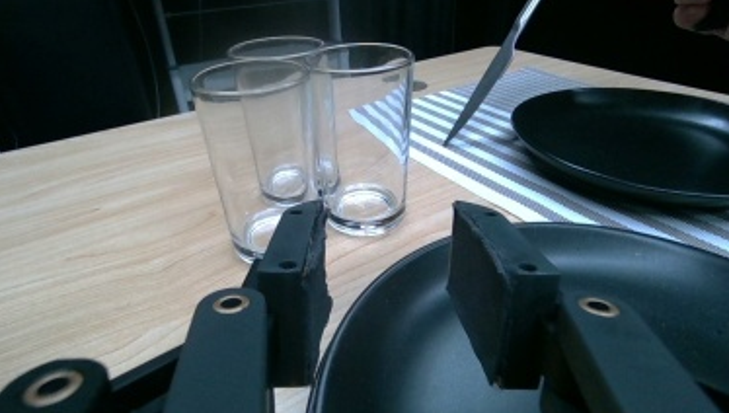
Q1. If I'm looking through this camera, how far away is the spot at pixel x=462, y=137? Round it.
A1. Close to 41 centimeters.

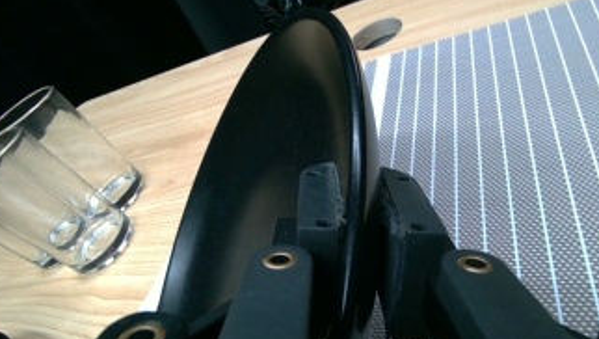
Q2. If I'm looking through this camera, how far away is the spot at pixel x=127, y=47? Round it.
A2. Close to 147 centimeters.

